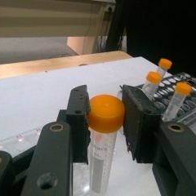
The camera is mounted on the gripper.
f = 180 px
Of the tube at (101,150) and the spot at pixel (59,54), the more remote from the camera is the spot at pixel (59,54).
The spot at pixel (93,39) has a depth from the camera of 1866 mm.
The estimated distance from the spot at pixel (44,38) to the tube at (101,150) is 2606 mm.
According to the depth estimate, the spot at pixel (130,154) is 307 mm from the camera.
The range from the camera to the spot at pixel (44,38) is 2449 mm.
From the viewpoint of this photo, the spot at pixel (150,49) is 1396 mm away.
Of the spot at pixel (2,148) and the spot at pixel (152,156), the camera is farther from the spot at pixel (2,148).
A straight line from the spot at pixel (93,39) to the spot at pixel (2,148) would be 1813 mm long.
